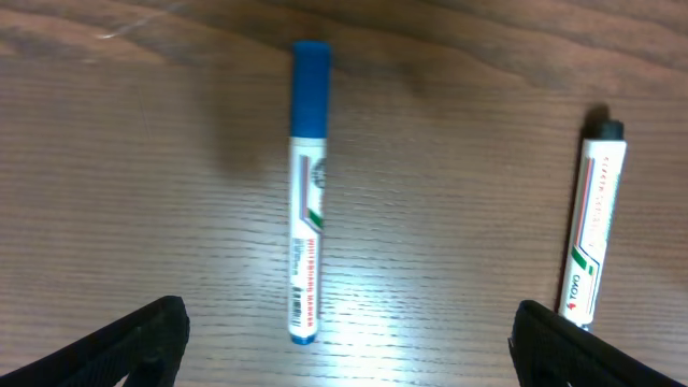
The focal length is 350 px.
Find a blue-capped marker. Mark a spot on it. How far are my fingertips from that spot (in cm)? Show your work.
Where the fingertips would meet: pixel (343, 317), depth ≈ 9.5 cm
Blue-capped marker: pixel (312, 52), depth ≈ 14.0 cm
Ahead = object depth - fingertip depth = 14.0 - 9.5 = 4.5 cm
Right of the fingertips ≈ -1.3 cm
Down from the fingertips ≈ -9.1 cm
Total distance = √(ahead² + right² + down²) = √(4.5² + (-1.3)² + (-9.1)²) = 10.2 cm
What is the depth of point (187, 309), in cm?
17.6
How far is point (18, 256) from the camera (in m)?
0.17
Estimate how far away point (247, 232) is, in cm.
16.9
